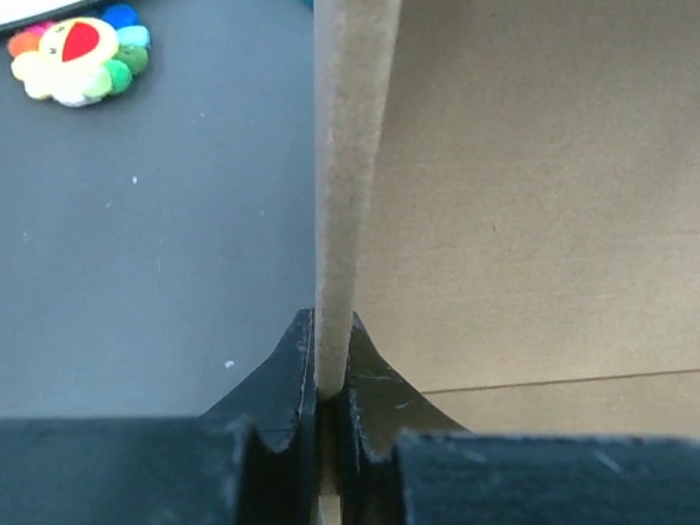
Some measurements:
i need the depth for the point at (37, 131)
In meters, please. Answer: Close to 0.276m.
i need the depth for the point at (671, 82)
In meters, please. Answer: Close to 0.135m.
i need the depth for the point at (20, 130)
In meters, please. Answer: Close to 0.275m.
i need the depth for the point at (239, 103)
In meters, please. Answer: Close to 0.301m.
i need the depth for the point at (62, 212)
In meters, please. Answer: Close to 0.265m.
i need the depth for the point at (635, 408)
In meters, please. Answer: Close to 0.219m.
